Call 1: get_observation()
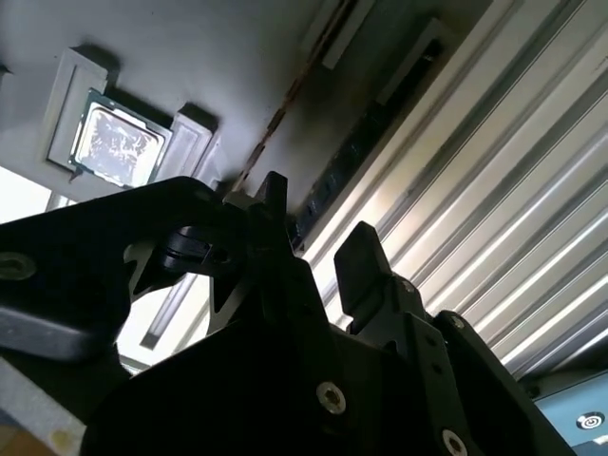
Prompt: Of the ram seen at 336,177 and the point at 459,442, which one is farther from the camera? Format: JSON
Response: {"value": "ram seen at 336,177"}

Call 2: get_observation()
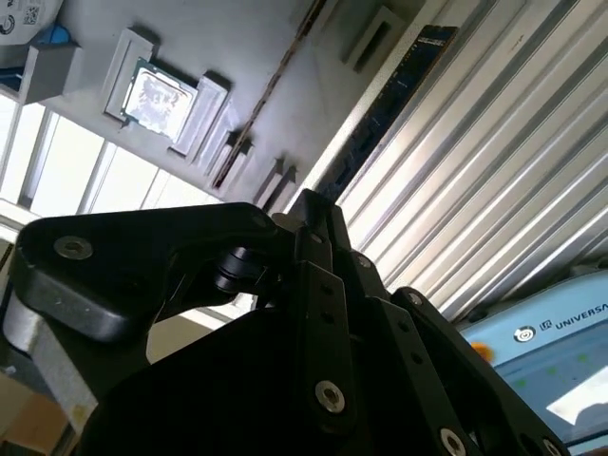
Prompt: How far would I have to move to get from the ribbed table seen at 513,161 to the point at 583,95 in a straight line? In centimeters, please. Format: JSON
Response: {"value_cm": 5.8}

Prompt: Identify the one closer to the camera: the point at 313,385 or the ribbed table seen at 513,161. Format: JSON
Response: {"value": "point at 313,385"}

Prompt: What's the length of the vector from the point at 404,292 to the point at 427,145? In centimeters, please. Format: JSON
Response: {"value_cm": 17.7}

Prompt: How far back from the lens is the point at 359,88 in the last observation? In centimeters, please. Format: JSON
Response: {"value_cm": 23.6}

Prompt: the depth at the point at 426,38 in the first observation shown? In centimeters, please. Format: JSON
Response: {"value_cm": 13.9}

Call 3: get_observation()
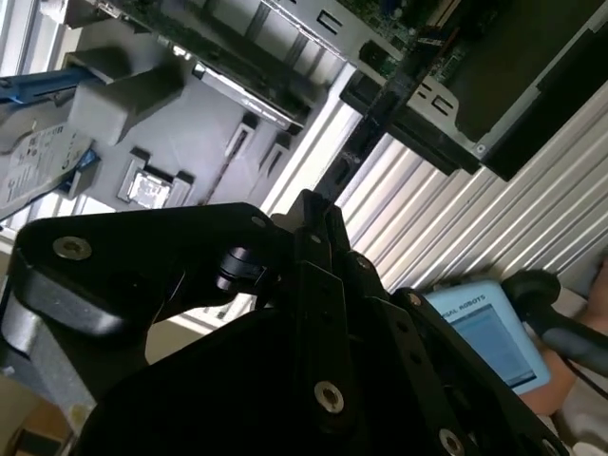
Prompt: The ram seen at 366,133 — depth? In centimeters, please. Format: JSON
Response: {"value_cm": 14.6}

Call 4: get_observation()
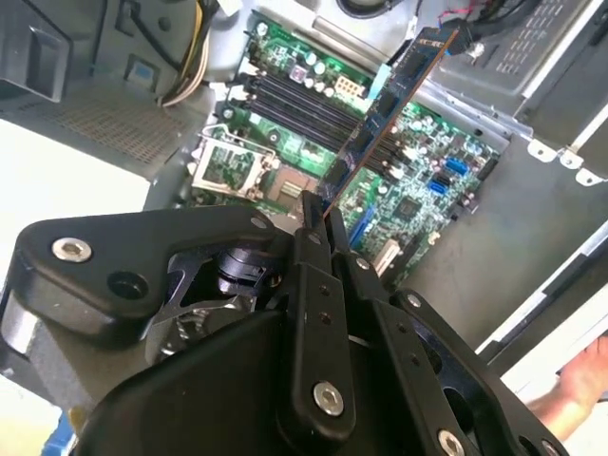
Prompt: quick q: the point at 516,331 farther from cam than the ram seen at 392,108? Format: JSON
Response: {"value": true}

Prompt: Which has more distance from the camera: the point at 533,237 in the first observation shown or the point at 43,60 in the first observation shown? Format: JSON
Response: {"value": "point at 533,237 in the first observation shown"}

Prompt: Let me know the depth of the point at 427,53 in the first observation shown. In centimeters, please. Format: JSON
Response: {"value_cm": 14.1}

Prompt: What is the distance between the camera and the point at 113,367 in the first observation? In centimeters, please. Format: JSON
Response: {"value_cm": 6.6}

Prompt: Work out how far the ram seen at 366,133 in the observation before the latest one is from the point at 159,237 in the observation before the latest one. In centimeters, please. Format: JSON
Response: {"value_cm": 9.2}

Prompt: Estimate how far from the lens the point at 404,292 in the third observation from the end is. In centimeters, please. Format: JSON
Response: {"value_cm": 11.3}

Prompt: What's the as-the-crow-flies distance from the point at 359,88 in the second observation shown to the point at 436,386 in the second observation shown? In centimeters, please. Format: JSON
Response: {"value_cm": 20.1}

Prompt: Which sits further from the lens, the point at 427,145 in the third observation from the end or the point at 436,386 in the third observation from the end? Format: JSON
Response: {"value": "point at 427,145 in the third observation from the end"}

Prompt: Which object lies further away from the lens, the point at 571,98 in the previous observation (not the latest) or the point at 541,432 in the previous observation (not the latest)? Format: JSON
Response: {"value": "point at 571,98 in the previous observation (not the latest)"}

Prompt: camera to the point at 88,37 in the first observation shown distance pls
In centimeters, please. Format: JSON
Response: {"value_cm": 15.3}

